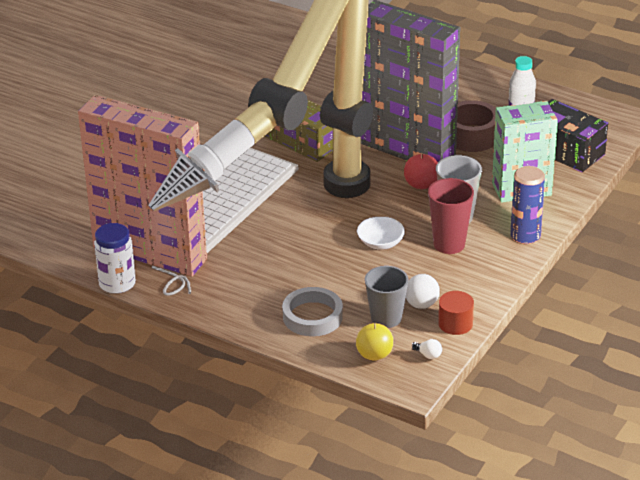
Let me know the depth of the jar at (114, 258).
[1] 10 ft [2] 22 ft [3] 49 ft
-> [1]
how far the box at (578, 136) from the jar at (114, 258)
[1] 3 ft [2] 2 ft
-> [1]
What is the true 3D distance from the spot at pixel (419, 241) to the spot at pixel (474, 9)?
[1] 7 ft [2] 2 ft [3] 5 ft [4] 3 ft
-> [1]
Out of the box at (578, 136) and the spot at pixel (474, 9), which is closer in?
[1] the spot at pixel (474, 9) [2] the box at (578, 136)
-> [2]
How far back from the lens is the spot at pixel (468, 274)?
[1] 3 ft [2] 5 ft [3] 10 ft
-> [3]
The spot at pixel (468, 274) to the spot at pixel (164, 337), how far?
[1] 4 ft [2] 6 ft
-> [1]
